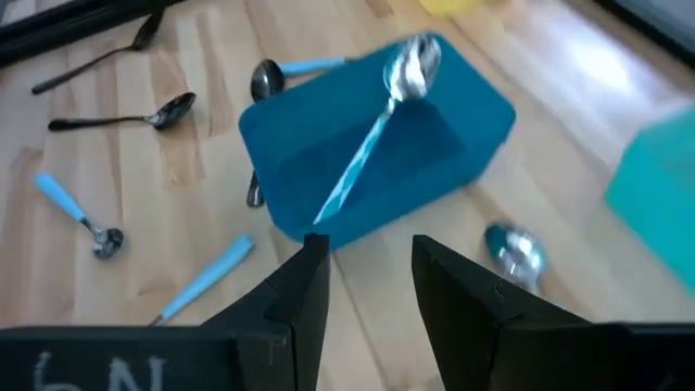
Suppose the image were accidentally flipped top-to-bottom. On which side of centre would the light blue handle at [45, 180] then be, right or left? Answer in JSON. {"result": "left"}
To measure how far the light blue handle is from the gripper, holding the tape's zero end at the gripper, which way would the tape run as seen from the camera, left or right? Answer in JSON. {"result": "left"}
